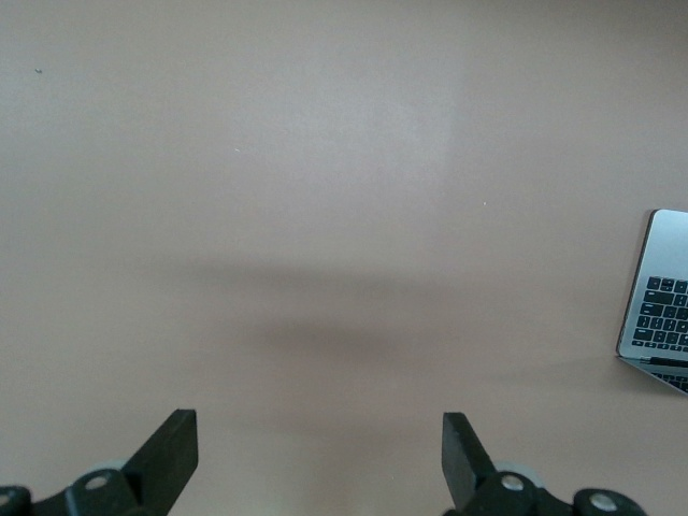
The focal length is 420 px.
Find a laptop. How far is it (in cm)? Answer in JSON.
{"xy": [653, 339], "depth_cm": 58.1}
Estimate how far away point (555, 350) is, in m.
0.59
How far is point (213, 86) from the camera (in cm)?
51.8
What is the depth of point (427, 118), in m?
0.53
